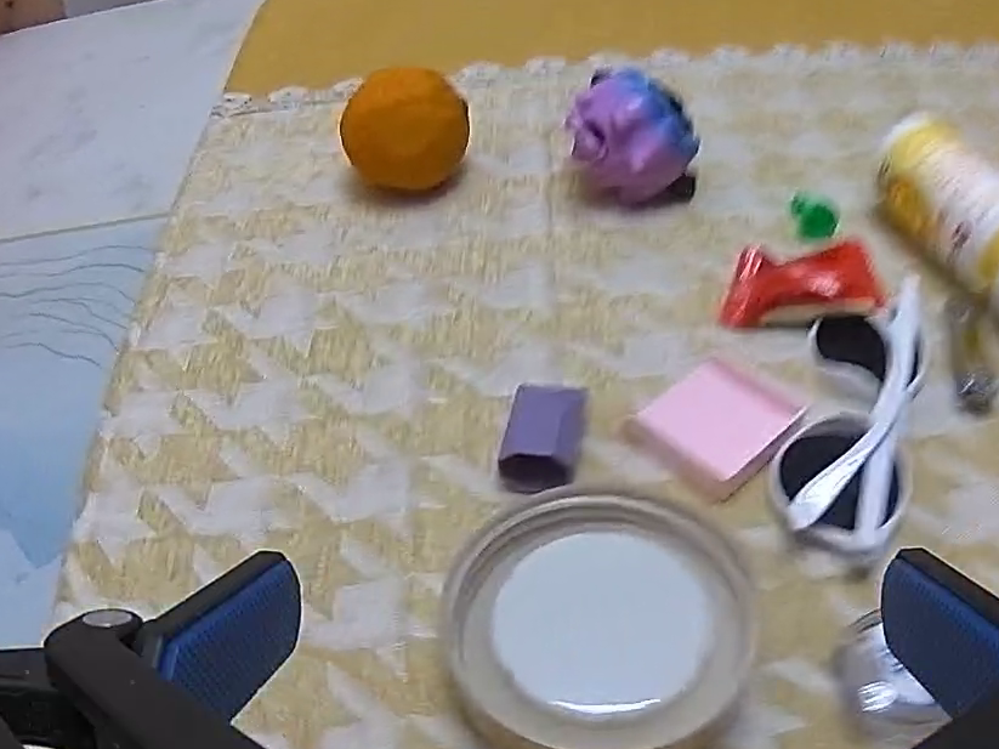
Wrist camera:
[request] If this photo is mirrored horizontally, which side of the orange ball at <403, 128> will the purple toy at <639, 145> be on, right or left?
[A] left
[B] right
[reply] [A]
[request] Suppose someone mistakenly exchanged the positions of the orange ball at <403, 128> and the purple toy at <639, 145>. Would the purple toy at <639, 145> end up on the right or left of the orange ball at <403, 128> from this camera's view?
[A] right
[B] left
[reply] [B]
